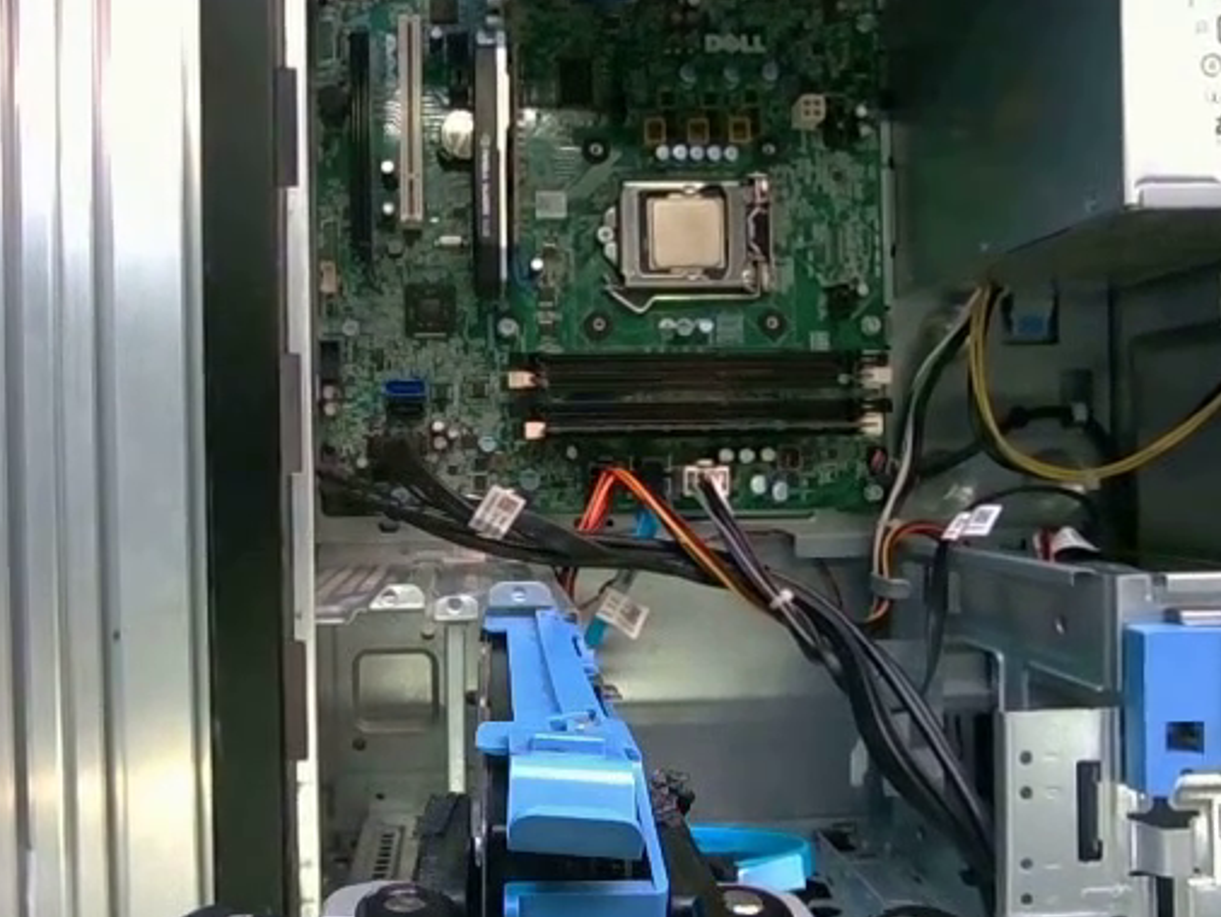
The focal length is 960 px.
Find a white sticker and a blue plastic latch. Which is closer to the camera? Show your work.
White sticker: at (500, 510), depth ≈ 33.4 cm
Blue plastic latch: at (1198, 679), depth ≈ 25.8 cm
Compare the depths: 25.8 < 33.4
Closer: blue plastic latch
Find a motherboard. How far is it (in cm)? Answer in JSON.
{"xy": [602, 232], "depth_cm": 40.5}
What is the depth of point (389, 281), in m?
0.404
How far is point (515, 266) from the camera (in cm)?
40.6
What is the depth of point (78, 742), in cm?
41.8
